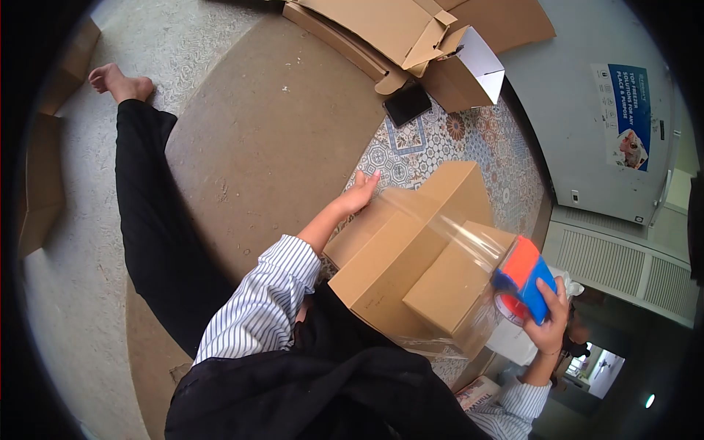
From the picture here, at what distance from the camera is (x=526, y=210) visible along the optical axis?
1.034 metres

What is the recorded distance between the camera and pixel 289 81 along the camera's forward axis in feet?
1.283

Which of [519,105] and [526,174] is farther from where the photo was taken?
[526,174]

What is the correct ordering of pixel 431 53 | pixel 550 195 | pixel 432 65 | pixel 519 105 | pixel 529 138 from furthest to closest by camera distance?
pixel 550 195
pixel 529 138
pixel 519 105
pixel 432 65
pixel 431 53

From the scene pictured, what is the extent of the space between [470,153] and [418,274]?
0.574 m

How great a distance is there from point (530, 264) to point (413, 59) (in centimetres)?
48.2

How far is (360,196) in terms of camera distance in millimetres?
411

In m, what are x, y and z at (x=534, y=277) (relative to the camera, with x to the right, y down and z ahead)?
(0.205, 0.058, 0.209)

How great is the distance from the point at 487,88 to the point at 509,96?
16.21 inches

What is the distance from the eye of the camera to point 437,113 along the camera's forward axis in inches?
23.41

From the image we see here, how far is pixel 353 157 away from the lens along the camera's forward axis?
0.509 m

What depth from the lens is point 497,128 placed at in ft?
2.502

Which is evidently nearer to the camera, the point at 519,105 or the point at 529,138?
the point at 519,105

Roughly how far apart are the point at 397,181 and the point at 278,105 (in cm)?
34.8

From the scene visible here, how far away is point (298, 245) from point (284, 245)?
0.85 inches

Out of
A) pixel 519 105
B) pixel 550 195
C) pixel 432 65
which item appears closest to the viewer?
pixel 432 65

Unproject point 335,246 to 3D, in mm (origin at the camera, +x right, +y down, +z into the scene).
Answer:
(-59, 37, 478)

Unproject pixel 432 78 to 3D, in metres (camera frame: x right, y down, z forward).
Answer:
(0.189, -0.411, 0.496)

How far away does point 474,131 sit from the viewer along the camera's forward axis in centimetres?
69.0

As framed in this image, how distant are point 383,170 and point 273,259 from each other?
13.92 inches

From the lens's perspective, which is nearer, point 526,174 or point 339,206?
point 339,206

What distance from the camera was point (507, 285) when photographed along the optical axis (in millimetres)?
219

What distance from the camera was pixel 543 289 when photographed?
0.662 ft
